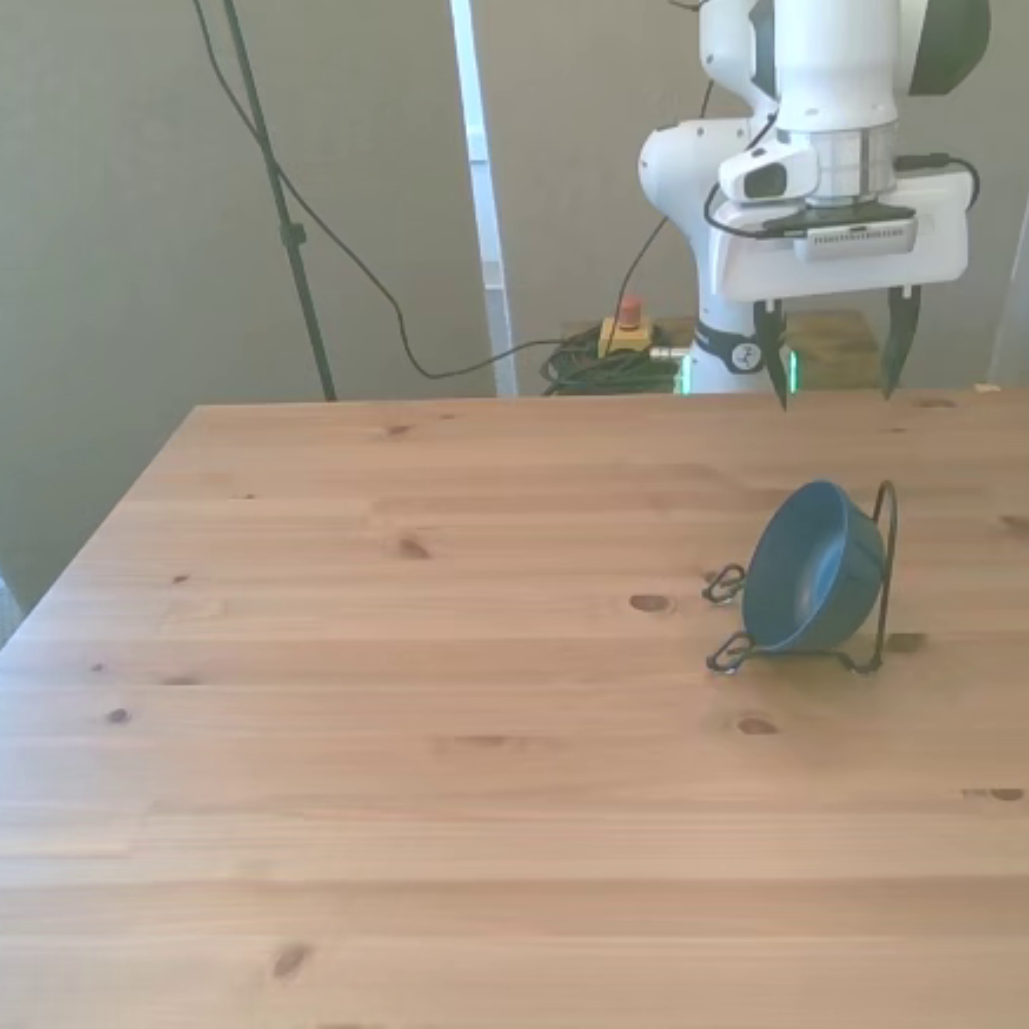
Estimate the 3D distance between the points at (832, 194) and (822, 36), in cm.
10.4
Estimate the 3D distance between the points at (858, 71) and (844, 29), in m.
0.029
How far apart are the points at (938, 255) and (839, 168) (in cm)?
11.5
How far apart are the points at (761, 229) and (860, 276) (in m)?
0.086
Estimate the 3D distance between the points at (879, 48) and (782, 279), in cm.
17.1
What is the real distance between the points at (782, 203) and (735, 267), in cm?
5.8
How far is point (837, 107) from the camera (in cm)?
63.2
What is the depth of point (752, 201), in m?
0.669
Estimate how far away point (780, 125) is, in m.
0.666
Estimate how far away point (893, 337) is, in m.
0.739
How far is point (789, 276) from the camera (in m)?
0.709
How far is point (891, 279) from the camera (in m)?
0.710
